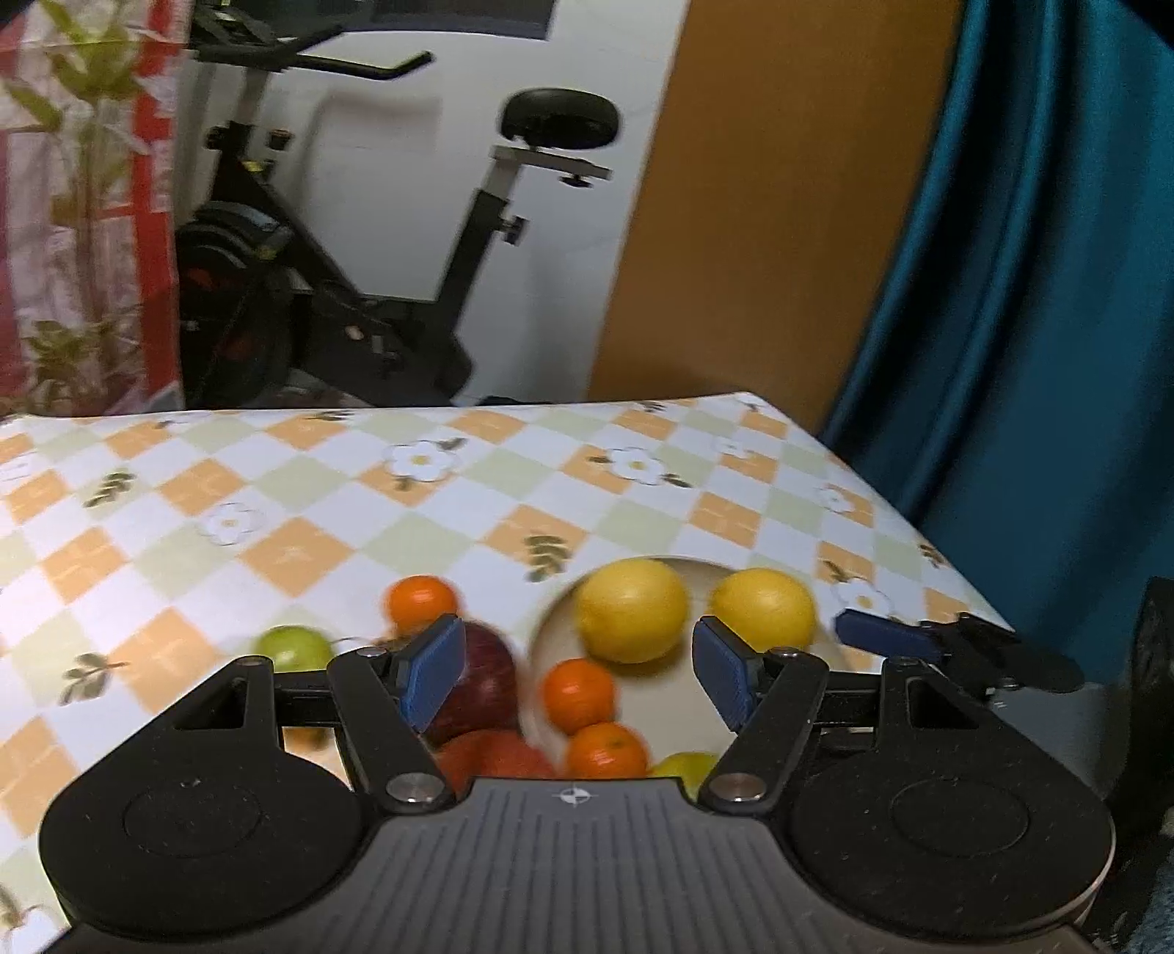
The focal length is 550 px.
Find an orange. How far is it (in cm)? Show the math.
Location: (577, 690)
Endpoints: (544, 706), (613, 681)
Span in the image = √((613 - 544)² + (706 - 681)²) = 73 px
True span ≈ 3.5 cm
Depth = focal length · true span / span in the image = 550 · 3.5 / 73 = 26.4 cm
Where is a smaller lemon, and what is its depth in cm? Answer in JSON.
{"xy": [695, 763], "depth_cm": 20.8}
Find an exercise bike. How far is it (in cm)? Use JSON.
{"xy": [266, 306], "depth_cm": 95.2}
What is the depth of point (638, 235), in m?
0.57
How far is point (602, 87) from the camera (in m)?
0.93
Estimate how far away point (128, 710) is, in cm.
19.1
